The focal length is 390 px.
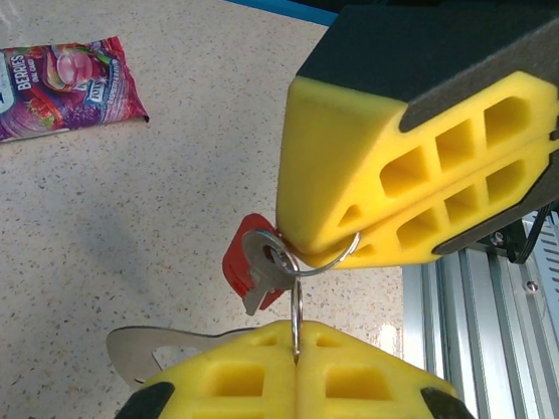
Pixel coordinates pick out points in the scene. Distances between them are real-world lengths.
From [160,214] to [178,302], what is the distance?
82 mm

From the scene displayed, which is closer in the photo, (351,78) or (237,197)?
(351,78)

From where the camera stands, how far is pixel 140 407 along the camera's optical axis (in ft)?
0.197

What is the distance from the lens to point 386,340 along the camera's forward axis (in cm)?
30.2

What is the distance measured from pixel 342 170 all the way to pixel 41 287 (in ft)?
0.938

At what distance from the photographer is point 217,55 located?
0.488 m

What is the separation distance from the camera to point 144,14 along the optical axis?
517mm

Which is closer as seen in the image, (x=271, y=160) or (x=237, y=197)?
(x=237, y=197)

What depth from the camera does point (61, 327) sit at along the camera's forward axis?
273mm

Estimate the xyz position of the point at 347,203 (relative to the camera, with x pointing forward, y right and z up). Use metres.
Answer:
(0.080, 0.014, 0.001)

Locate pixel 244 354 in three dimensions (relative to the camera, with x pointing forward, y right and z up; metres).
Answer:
(0.076, -0.007, -0.028)

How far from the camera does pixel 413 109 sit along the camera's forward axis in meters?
0.070

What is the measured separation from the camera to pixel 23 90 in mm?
358

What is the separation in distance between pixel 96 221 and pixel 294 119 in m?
0.282

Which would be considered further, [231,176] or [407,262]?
[231,176]

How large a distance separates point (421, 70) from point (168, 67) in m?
0.438

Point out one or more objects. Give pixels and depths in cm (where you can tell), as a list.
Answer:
- key (243, 266): 10.7 cm
- thin wire ring (297, 313)

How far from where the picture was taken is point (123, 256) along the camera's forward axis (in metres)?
0.311
